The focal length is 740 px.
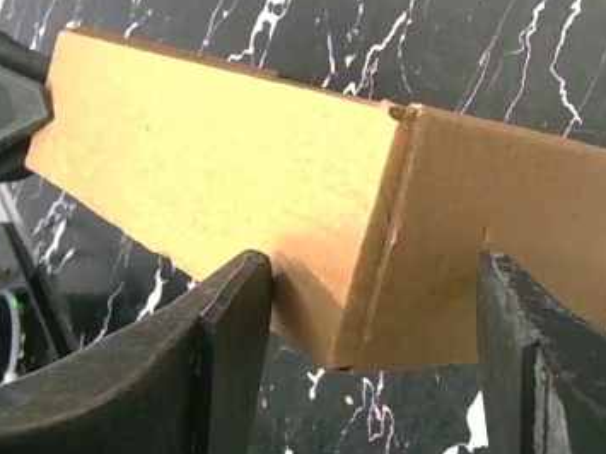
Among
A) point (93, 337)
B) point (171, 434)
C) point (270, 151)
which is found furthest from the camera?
point (93, 337)

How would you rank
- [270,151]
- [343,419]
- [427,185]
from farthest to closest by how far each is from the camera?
[343,419]
[270,151]
[427,185]

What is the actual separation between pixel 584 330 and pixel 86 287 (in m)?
0.41

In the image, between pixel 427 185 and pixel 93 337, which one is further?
pixel 93 337

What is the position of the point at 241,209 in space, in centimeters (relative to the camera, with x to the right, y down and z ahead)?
(-1.3, -0.4, 16.9)

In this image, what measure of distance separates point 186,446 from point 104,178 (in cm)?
14.1

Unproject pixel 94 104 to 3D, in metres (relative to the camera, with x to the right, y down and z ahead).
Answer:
(-0.062, -0.038, 0.234)

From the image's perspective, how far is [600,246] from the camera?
6.98 inches

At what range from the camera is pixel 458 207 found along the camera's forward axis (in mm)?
146

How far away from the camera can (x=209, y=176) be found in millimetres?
181

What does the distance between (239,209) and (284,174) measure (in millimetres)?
16

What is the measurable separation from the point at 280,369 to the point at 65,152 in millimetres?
121

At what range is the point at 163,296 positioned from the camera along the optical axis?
39.0 cm

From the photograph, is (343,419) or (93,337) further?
(93,337)

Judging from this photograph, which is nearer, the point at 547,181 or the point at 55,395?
the point at 55,395

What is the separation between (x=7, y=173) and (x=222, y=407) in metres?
0.24

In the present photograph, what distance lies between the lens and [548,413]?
0.08 metres

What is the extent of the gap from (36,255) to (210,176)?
390mm

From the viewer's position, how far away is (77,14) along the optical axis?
1.684 ft

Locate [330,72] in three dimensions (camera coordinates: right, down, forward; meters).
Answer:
(0.011, -0.062, 0.295)

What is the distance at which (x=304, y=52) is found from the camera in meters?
0.31

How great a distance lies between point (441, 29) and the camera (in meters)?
0.25

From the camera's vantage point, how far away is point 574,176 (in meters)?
0.16
